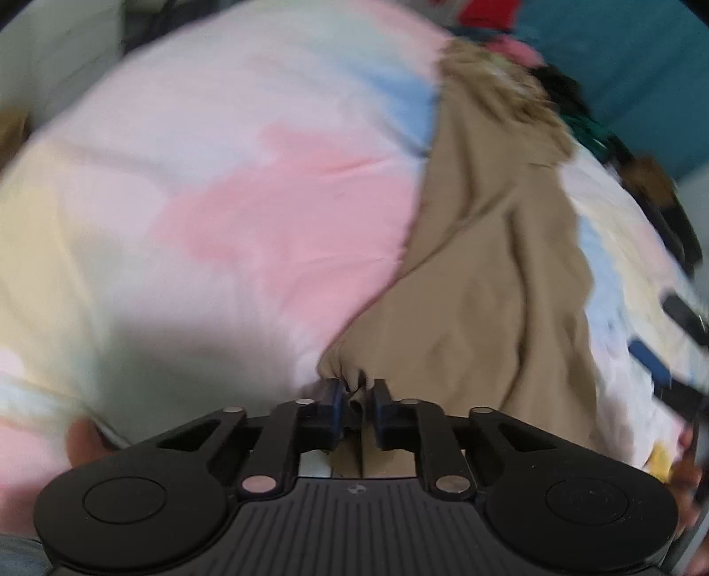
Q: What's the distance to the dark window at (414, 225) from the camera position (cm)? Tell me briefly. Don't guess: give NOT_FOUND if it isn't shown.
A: NOT_FOUND
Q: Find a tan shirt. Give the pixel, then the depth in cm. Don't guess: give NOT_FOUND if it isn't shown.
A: (487, 275), 22.0 centimeters
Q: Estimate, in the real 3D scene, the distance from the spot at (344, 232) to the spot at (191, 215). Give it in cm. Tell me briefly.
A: The distance separating the spot at (344, 232) and the spot at (191, 215) is roughly 9.9 centimeters.
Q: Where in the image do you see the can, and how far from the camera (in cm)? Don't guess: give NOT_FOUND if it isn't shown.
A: NOT_FOUND
